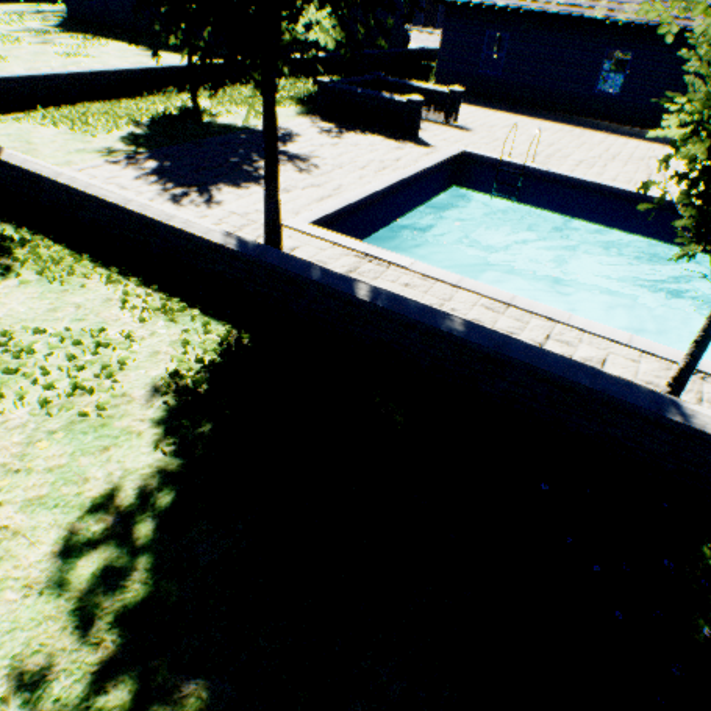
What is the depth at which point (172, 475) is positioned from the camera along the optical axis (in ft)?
14.4

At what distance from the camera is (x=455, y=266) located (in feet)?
45.5

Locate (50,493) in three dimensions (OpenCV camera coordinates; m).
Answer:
(-2.45, 1.10, 4.16)

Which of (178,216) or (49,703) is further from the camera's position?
(178,216)

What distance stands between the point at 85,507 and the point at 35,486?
0.50 metres

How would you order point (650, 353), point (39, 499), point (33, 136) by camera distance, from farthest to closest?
point (33, 136) > point (650, 353) > point (39, 499)

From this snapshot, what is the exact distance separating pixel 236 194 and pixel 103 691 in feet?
28.1

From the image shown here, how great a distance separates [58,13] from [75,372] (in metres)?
41.7

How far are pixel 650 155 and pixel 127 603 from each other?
61.3 ft

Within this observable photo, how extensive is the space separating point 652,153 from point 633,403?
1561 centimetres

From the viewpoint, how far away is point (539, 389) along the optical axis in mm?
4882

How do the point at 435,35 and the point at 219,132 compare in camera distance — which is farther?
the point at 435,35

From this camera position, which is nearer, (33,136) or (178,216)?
(178,216)

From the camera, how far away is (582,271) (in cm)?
1366

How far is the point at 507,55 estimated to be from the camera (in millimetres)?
20965

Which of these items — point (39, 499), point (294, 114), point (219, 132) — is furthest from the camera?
point (294, 114)

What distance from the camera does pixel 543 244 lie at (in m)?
14.2

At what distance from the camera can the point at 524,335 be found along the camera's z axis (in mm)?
6594

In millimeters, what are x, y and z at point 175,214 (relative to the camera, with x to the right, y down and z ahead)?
(-2382, -1888, 6738)

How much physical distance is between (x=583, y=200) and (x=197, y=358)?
458 inches

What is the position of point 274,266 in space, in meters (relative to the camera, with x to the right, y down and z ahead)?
(-0.96, -1.07, 6.00)

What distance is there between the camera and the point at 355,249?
819cm

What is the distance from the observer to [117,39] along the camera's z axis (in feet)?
87.5
